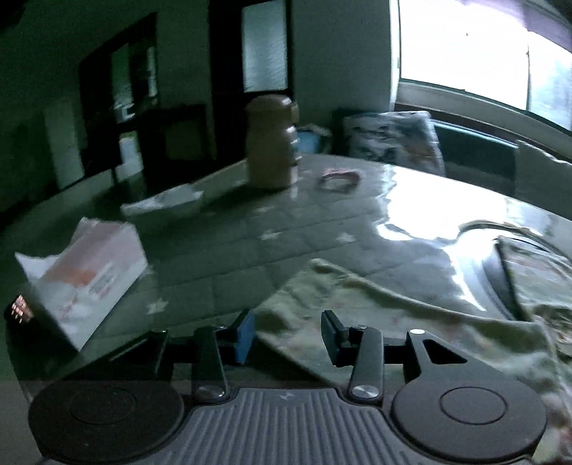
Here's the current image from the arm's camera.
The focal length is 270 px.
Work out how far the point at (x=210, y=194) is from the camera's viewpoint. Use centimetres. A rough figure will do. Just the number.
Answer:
42
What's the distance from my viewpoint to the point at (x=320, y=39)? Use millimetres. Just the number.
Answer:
1553
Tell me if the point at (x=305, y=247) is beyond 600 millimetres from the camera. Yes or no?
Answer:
No
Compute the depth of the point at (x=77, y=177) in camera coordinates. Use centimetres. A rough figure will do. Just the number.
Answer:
309
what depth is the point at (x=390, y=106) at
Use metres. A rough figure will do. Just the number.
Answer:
1.66
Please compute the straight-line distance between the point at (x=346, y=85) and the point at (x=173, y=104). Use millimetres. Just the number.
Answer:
1846
